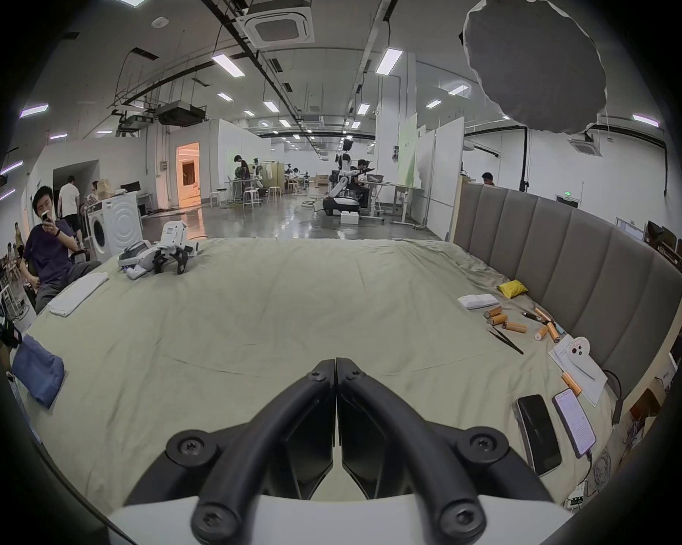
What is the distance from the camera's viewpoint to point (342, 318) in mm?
458

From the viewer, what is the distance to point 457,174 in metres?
2.107

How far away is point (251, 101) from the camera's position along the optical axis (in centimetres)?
475.5

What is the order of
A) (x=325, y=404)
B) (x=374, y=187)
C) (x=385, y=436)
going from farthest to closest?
(x=374, y=187)
(x=325, y=404)
(x=385, y=436)

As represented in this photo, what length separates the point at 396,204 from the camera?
15.285 feet

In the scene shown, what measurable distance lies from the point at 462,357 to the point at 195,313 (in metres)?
0.614

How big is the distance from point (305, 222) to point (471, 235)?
2.952m

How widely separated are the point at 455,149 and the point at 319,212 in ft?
9.647

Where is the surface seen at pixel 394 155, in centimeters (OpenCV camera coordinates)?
(144.5, -314.5, 485.6)

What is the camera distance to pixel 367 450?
2.52 inches

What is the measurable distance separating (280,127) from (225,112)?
83.33 inches

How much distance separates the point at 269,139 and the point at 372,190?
461.3 cm

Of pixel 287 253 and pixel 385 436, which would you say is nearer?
pixel 385 436

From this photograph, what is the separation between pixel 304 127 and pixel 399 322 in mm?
7431

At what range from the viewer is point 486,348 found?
363 millimetres

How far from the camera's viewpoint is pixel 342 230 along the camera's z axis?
3.050 m

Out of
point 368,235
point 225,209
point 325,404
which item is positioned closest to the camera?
point 325,404

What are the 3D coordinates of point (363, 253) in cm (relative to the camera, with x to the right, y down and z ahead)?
(9.2, -7.6, 83.0)

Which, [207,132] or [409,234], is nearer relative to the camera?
[409,234]

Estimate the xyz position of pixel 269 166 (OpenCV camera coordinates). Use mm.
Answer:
(-2238, -3323, 5700)

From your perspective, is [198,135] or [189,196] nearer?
[198,135]

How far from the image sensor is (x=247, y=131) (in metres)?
5.480

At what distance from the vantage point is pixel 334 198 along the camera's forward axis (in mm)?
3769
